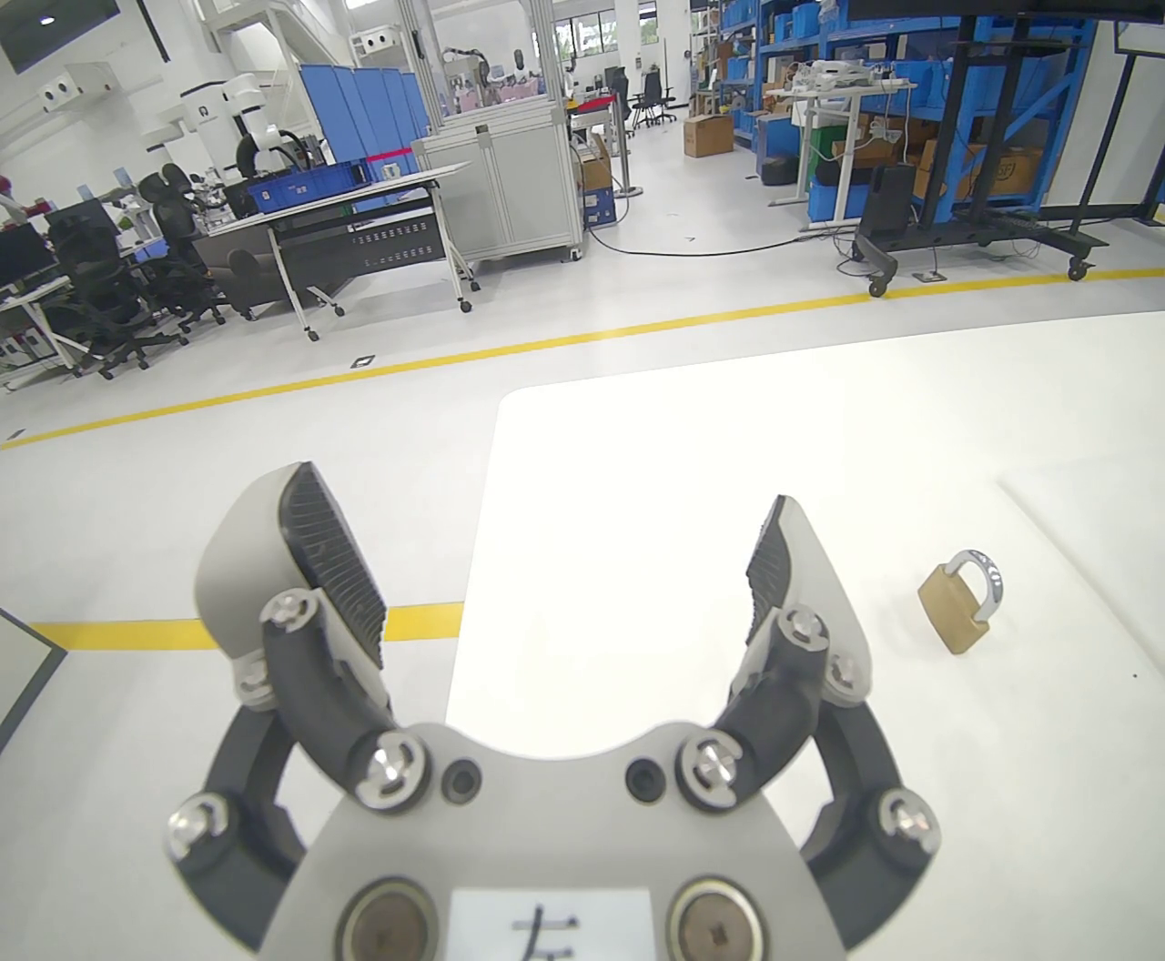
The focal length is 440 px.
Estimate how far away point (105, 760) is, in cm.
97.9
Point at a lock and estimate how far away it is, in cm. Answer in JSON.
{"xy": [961, 603], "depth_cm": 24.0}
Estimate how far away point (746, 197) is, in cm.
339.4
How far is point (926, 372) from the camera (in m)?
0.429
